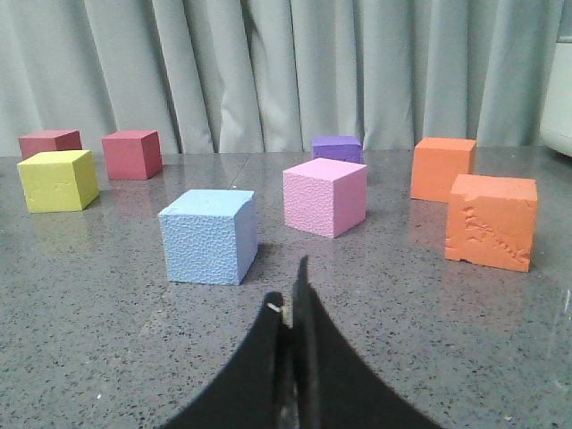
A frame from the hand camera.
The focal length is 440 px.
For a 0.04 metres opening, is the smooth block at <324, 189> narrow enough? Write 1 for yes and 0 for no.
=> 0
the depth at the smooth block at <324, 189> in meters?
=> 0.410
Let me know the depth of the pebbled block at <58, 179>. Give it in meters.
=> 0.507
